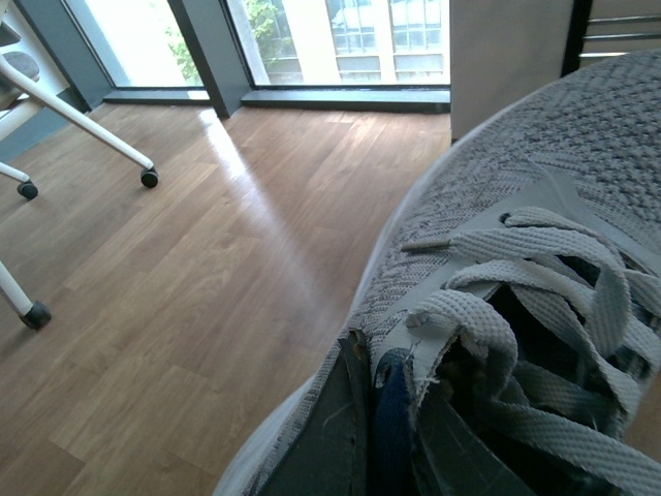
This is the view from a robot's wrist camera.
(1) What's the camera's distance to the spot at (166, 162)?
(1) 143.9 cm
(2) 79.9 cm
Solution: (1) 143.9 cm
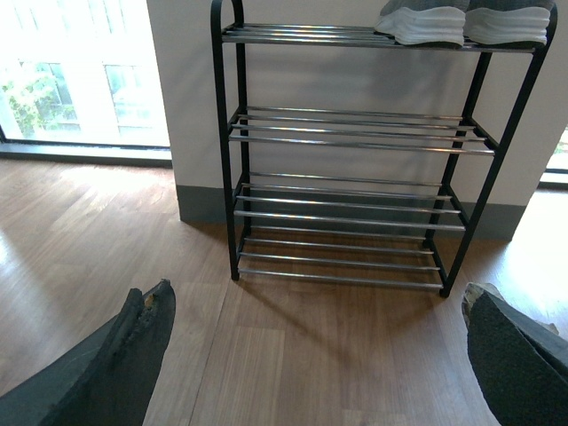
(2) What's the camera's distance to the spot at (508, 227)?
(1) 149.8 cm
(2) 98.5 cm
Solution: (2) 98.5 cm
